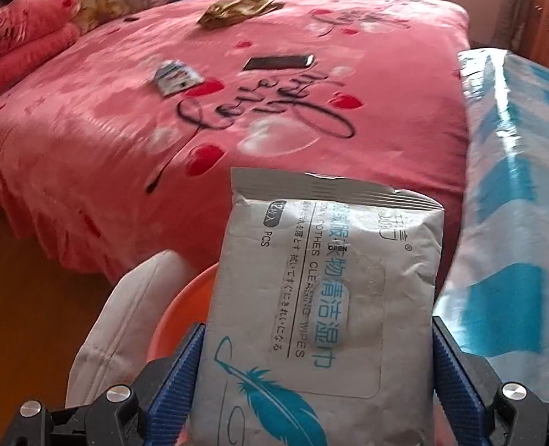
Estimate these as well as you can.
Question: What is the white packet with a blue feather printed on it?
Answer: A pack of clothes cleaning wipes

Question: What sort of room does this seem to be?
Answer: A bedroom

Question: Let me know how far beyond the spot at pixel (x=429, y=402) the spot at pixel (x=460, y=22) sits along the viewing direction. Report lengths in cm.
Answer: 87.6

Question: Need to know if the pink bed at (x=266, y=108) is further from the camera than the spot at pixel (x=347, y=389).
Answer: yes

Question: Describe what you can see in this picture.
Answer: A gripper holds up a white packet of cleaning wipes in front of a bed with a pink, heart-patterned cover that has a few small items lying on it.

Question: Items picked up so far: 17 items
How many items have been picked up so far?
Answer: So far, 17 items have been picked up.

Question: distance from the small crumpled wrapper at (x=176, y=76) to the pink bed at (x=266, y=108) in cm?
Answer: 25.9

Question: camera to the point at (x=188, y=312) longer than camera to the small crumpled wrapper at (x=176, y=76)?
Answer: no

